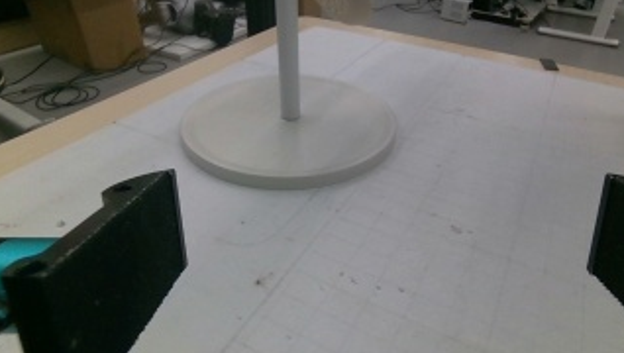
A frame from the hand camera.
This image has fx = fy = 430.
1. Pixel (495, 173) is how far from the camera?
14.8 in
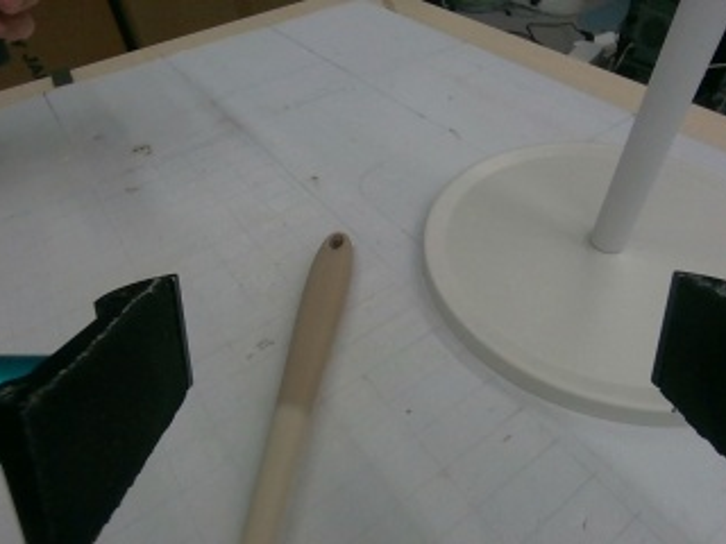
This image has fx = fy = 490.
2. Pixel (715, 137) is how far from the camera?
14.1 in
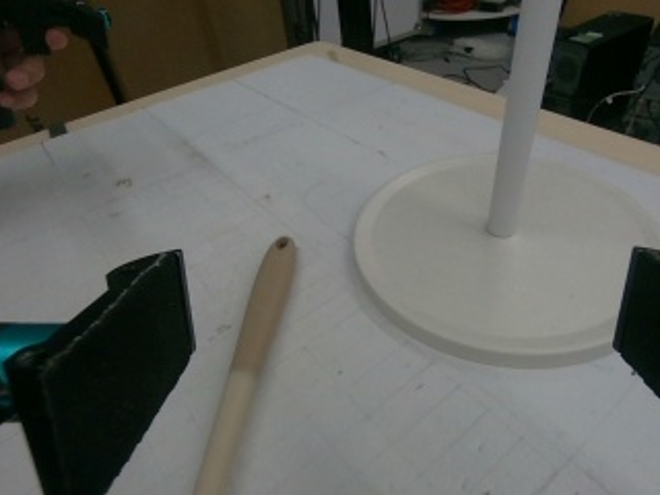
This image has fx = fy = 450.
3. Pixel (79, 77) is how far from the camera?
67.1 in
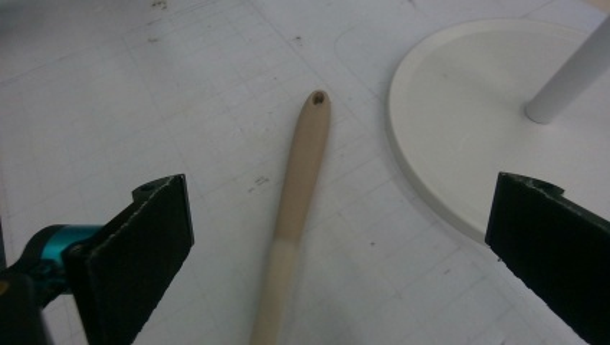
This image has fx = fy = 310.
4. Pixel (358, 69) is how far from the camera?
10.2 in
